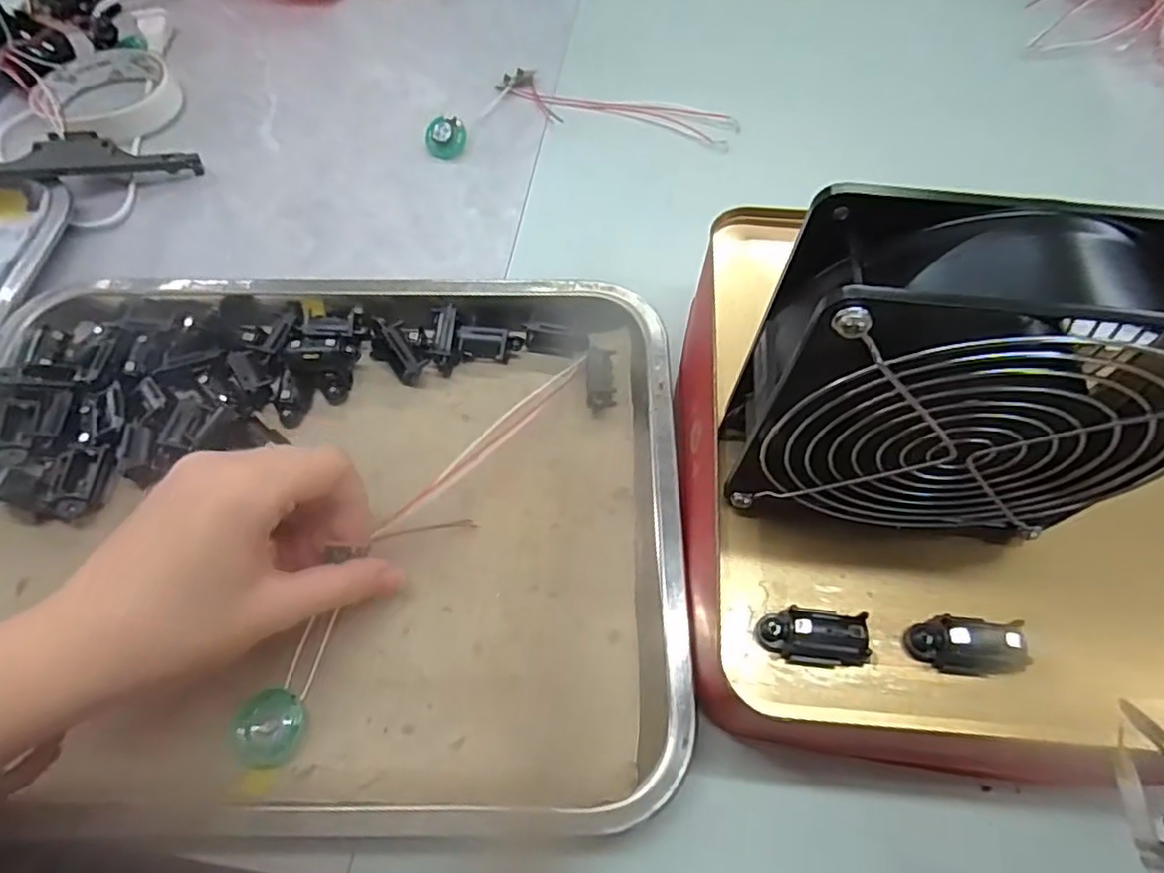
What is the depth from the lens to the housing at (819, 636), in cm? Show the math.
Edge pixels: (753, 631), (869, 642)
Physical span across the line of sight ≈ 4.0 cm
Span in pixels = √((869 − 753)² + (642 − 631)²) = 117 px
Focal length ≈ 630 px
Depth = focal length × physical span / span in pixels = 630 × 4.0 / 117 = 21.5 cm
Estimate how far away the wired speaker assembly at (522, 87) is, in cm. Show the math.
Edge pixels: (423, 138), (738, 126)
Physical span across the line of sight ≈ 22.2 cm
Span in pixels = √((738 − 423)² + (138 − 126)²) = 315 px
Depth = focal length × physical span / span in pixels = 630 × 22.2 / 315 = 44.4 cm
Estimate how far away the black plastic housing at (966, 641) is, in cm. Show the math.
Edge pixels: (902, 639), (1027, 652)
Physical span across the line of sight ≈ 4.2 cm
Span in pixels = √((1027 − 902)² + (652 − 639)²) = 126 px
Depth = focal length × physical span / span in pixels = 630 × 4.2 / 126 = 21.0 cm
